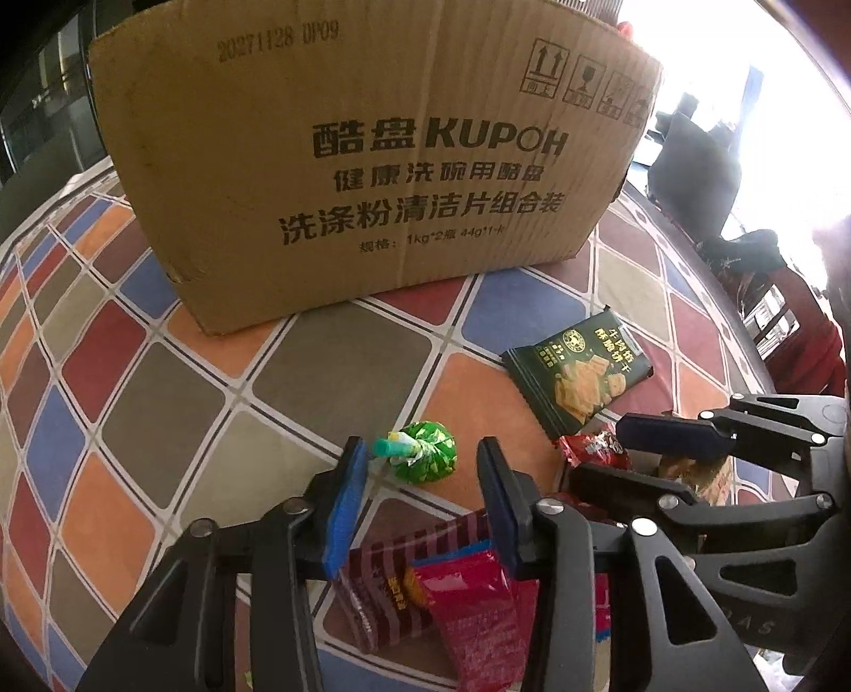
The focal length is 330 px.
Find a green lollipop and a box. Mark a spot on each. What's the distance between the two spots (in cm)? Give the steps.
Green lollipop: at (426, 459), depth ≈ 11.0 cm
Box: at (373, 160), depth ≈ 9.4 cm
Gap in the image plane ≈ 10.3 cm
Depth gap = 11.0 − 9.4 = 1.6 cm
Distance = √(gap in the image plane² + depth gap²) = √(10.3² + 1.6²) = 10.4 cm
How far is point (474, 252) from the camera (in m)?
0.158
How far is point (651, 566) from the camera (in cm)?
4.9
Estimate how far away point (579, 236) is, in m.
0.173
